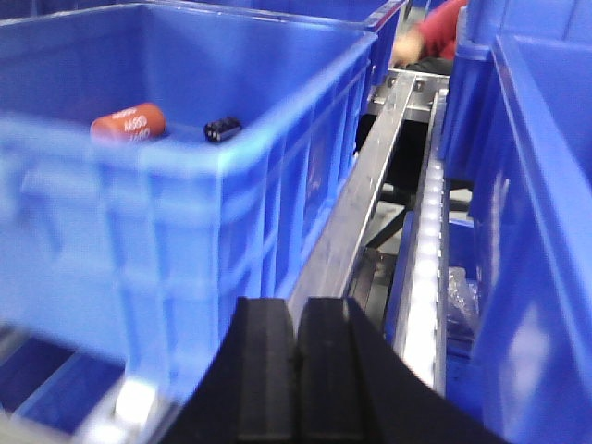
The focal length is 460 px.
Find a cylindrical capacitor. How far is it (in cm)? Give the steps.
Pixel: (222, 128)
Endpoints: (205, 135), (240, 124)
Size in the image = sqrt((240 - 205)^2 + (135 - 124)^2) = 37 px
Real size ≈ 4.8 cm
Depth = focal length * real size / size in the image = 460 * 4.8 / 37 = 59.7 cm
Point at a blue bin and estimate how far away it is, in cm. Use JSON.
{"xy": [277, 184], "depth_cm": 26.0}
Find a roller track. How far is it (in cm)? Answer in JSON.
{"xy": [425, 268], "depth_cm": 41.5}
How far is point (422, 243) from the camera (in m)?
0.449
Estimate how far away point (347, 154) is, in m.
0.506
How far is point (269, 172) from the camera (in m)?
0.242
